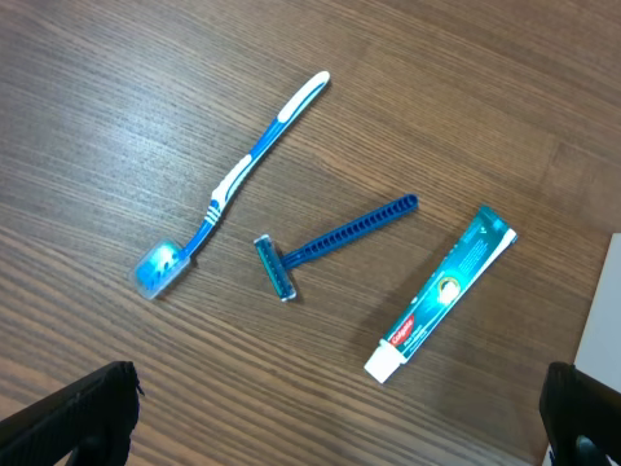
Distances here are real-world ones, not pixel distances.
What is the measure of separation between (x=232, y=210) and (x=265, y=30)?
12.9cm

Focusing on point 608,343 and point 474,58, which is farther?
point 474,58

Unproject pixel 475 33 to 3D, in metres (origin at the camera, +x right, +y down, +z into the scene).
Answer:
(0.125, -0.152, 0.308)

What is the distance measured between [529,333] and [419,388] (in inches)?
3.59

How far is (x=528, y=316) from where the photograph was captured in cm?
29.4

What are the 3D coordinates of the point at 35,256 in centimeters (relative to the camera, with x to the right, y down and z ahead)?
(-17.1, 1.5, 27.4)

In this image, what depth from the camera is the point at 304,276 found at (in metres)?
0.285

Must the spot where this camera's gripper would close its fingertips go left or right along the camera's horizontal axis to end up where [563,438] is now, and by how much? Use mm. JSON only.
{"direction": "right", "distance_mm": 46}

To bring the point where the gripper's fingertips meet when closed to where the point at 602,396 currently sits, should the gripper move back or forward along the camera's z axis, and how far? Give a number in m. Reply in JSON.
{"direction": "back", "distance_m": 0.024}

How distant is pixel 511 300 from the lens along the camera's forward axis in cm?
29.4

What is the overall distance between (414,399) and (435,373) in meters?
0.023

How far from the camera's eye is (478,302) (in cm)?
29.2

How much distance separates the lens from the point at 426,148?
0.298 metres

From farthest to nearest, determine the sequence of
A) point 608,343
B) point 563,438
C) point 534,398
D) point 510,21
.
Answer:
point 510,21 → point 534,398 → point 608,343 → point 563,438

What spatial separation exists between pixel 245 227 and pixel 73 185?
0.111 metres

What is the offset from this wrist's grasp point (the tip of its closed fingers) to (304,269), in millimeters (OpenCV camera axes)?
(-10, -9, 190)

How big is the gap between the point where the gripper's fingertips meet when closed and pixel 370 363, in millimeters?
185

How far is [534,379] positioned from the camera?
0.955 ft

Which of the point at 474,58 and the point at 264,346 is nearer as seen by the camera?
the point at 264,346

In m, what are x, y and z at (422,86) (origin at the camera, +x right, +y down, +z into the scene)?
(0.082, -0.108, 0.302)

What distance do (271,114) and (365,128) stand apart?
0.218 feet

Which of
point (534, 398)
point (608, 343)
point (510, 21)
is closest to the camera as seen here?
point (608, 343)

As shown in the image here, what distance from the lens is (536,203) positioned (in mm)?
301

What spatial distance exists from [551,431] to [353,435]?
0.704 ft

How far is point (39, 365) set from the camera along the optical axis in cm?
26.9

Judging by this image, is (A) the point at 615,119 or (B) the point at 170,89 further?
(A) the point at 615,119

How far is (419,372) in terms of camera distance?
285 mm
